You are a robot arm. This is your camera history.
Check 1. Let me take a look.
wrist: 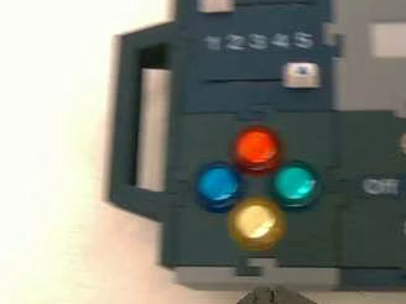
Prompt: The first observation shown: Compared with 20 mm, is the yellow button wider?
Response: Yes.

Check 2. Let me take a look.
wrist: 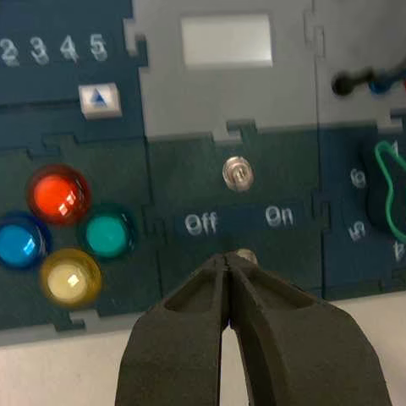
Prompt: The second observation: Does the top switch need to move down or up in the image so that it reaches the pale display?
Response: Up.

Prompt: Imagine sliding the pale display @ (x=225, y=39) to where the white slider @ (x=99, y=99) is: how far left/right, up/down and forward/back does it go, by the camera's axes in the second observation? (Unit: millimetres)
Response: Left by 64 mm, down by 38 mm, back by 18 mm.

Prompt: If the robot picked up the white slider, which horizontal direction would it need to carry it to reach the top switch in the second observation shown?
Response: Right.

